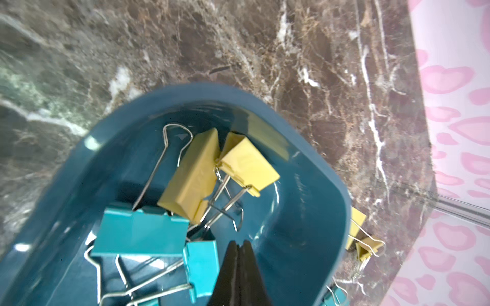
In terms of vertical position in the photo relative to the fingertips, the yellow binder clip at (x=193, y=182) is further up.
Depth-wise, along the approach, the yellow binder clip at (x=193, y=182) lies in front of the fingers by 2 cm.
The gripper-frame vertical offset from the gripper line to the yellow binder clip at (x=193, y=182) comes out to 3 cm up.
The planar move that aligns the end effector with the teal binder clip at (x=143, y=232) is 6 cm left and 0 cm up.
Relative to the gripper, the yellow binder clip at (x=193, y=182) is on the left.
